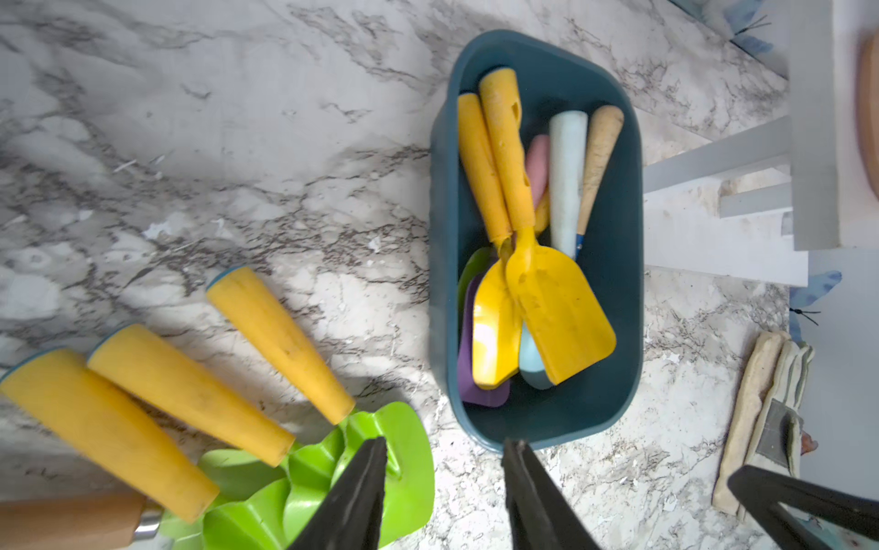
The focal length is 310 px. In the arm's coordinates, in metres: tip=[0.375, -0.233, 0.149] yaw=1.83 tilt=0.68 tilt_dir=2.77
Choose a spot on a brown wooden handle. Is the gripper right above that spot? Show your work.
Brown wooden handle: pixel (80, 522)
Going straight down, the gripper lands at: (361, 369)
Error right in the picture ≈ -0.129 m
Error up in the picture ≈ -0.050 m
Picture right, in the arm's axes = (cos(yaw), sin(yaw)) = (cos(1.83), sin(1.83)) = (-0.256, 0.967)
Picture up, in the arm's axes = (-sin(yaw), cos(yaw)) = (-0.967, -0.256)
Move = error right × picture right + error up × picture up = -0.129 × (-0.256, 0.967) + (-0.050) × (-0.967, -0.256) = (0.081, -0.112) m
Goal = tip + move = (0.375, -0.233) + (0.081, -0.112) = (0.456, -0.345) m
Length of the move = √(0.081² + (-0.112)²) = 0.138 m
Lined up (within 0.02 m)? 0.138 ≥ 0.02, so no
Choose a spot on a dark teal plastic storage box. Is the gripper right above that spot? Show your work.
Dark teal plastic storage box: pixel (563, 83)
Going straight down, the gripper lands at: (361, 369)
Error right in the picture ≈ 0.131 m
Error up in the picture ≈ 0.194 m
Picture right, in the arm's axes = (cos(yaw), sin(yaw)) = (cos(1.83), sin(1.83)) = (-0.256, 0.967)
Picture up, in the arm's axes = (-sin(yaw), cos(yaw)) = (-0.967, -0.256)
Move = error right × picture right + error up × picture up = 0.131 × (-0.256, 0.967) + 0.194 × (-0.967, -0.256) = (-0.221, 0.077) m
Goal = tip + move = (0.375, -0.233) + (-0.221, 0.077) = (0.154, -0.156) m
Length of the move = √((-0.221)² + 0.077²) = 0.234 m
Lined up (within 0.02 m)? 0.234 ≥ 0.02, so no
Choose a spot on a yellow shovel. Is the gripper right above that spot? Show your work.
Yellow shovel: pixel (572, 331)
Going straight down, the gripper lands at: (361, 369)
Error right in the picture ≈ 0.128 m
Error up in the picture ≈ 0.025 m
Picture right, in the arm's axes = (cos(yaw), sin(yaw)) = (cos(1.83), sin(1.83)) = (-0.256, 0.967)
Picture up, in the arm's axes = (-sin(yaw), cos(yaw)) = (-0.967, -0.256)
Move = error right × picture right + error up × picture up = 0.128 × (-0.256, 0.967) + 0.025 × (-0.967, -0.256) = (-0.057, 0.117) m
Goal = tip + move = (0.375, -0.233) + (-0.057, 0.117) = (0.318, -0.116) m
Length of the move = √((-0.057)² + 0.117²) = 0.130 m
Lined up (within 0.02 m)? 0.130 ≥ 0.02, so no
